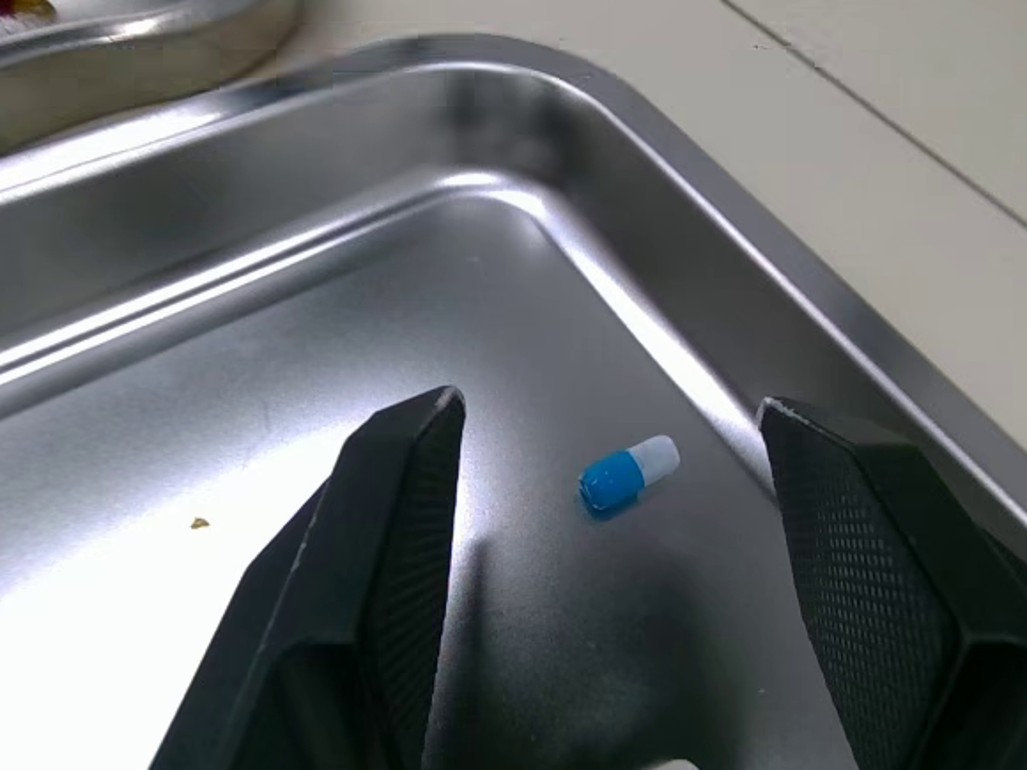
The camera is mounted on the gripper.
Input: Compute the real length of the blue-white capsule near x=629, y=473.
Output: That's around 2.1 cm.
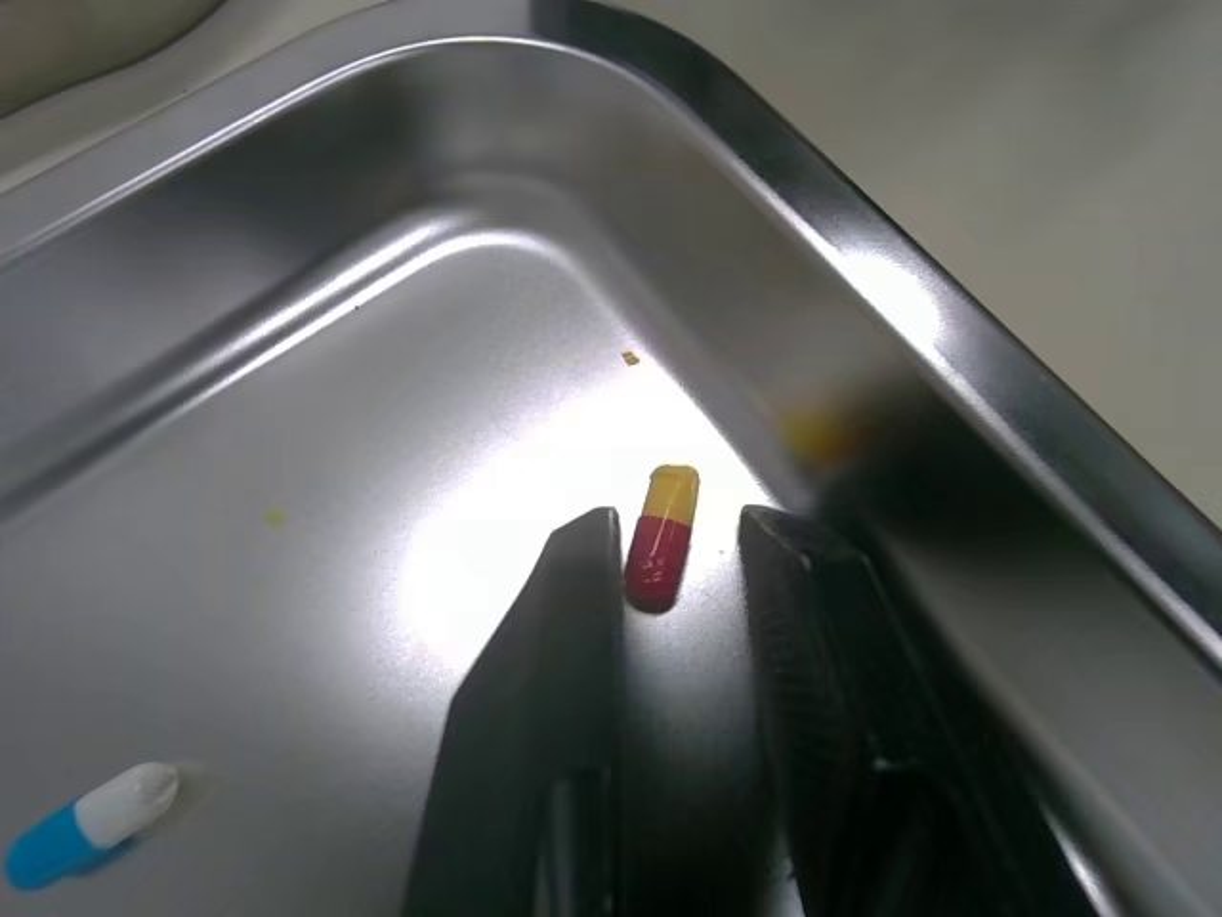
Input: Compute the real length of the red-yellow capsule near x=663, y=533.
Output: That's around 2.0 cm.
